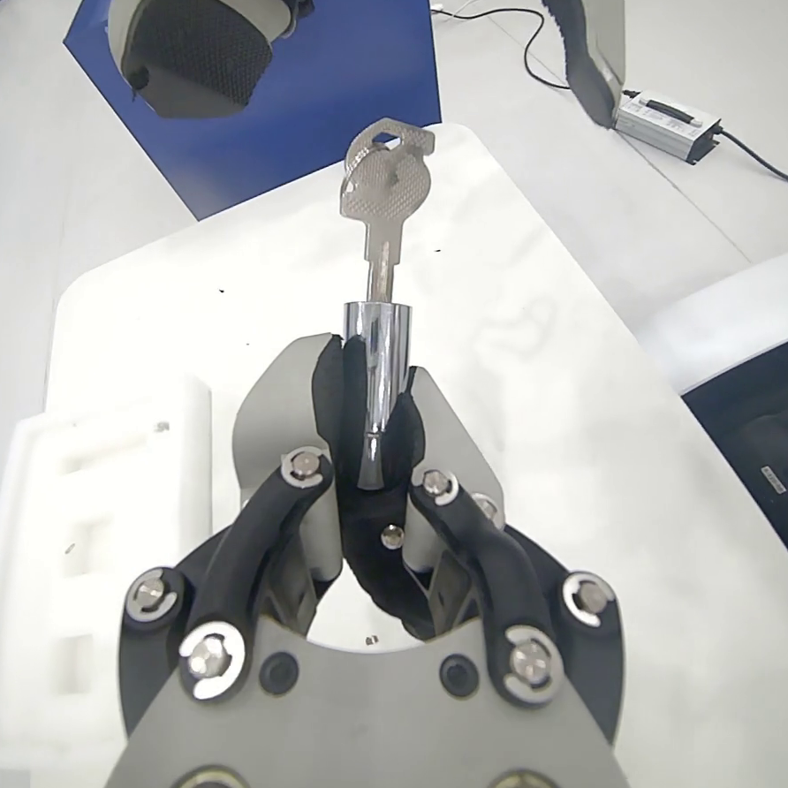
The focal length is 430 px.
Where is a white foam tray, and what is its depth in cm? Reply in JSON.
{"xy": [35, 520], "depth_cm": 37.1}
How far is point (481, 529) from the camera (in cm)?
7.9
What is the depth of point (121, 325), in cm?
51.5
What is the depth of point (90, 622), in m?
0.318
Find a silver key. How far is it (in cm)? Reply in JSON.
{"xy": [385, 185], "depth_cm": 11.8}
